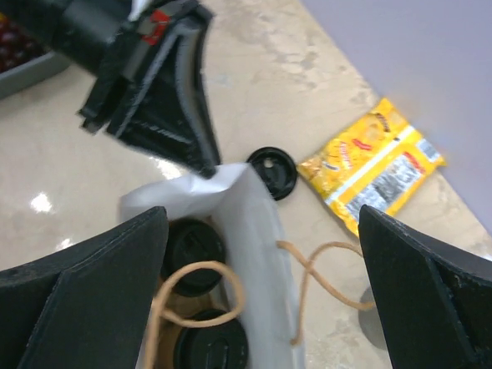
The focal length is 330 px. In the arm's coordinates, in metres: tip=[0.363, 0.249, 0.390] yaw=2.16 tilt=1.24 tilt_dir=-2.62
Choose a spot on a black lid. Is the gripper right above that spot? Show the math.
Black lid: at (274, 166)
Where the gripper would land: (222, 264)
Offset right in the picture ≈ 0.086 m
Offset up in the picture ≈ 0.168 m
Picture right, in the arm's axes = (cos(yaw), sin(yaw)) = (cos(2.16), sin(2.16)) = (-0.556, 0.831)
Picture up, in the arm's axes = (-sin(yaw), cos(yaw)) = (-0.831, -0.556)
Move = offset right × picture right + offset up × picture up = 0.086 × (-0.556, 0.831) + 0.168 × (-0.831, -0.556) = (-0.187, -0.022) m
Goal = tip + move = (0.363, 0.249) + (-0.187, -0.022) = (0.176, 0.227) m
Length of the move = √((-0.187)² + (-0.022)²) = 0.188 m
Lined up (within 0.02 m)? 0.188 ≥ 0.02, so no
